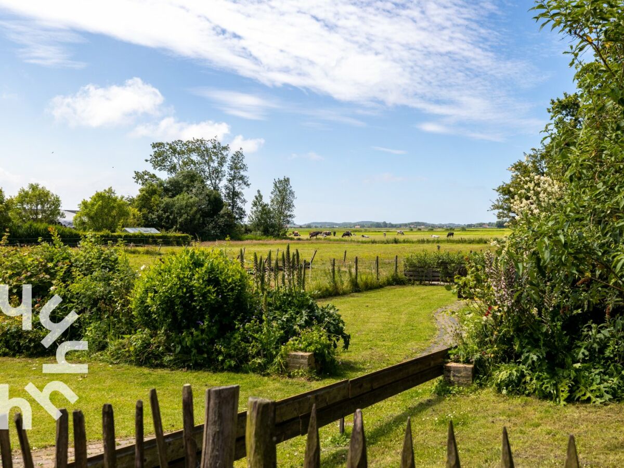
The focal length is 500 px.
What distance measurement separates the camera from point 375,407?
7113 millimetres

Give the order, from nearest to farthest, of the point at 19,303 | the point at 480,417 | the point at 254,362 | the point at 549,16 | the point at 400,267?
the point at 549,16 → the point at 480,417 → the point at 254,362 → the point at 19,303 → the point at 400,267

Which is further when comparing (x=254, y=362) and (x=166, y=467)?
(x=254, y=362)

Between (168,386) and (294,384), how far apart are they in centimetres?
204

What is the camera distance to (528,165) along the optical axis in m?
22.0

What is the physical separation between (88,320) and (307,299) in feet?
15.7

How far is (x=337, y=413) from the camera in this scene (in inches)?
222

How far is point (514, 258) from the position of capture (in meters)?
4.65

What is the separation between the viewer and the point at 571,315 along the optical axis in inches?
290

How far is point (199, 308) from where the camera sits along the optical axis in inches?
361

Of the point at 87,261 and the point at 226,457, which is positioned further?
the point at 87,261

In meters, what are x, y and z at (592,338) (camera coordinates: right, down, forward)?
(3.85, 1.43, 6.80)

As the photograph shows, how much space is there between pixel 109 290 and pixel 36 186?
220ft

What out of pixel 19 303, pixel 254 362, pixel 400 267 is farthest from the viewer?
pixel 400 267

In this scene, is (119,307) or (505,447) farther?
(119,307)

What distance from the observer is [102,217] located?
61969mm

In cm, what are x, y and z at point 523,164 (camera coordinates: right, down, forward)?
(1104, -362, 2586)

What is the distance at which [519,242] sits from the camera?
5.65 m

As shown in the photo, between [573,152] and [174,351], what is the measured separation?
741cm

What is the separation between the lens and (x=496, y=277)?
7.52 metres

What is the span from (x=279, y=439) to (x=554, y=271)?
11.1 ft

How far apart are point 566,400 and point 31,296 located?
1026 cm

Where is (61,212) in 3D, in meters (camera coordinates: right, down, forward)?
(-40.38, -3.48, 79.88)
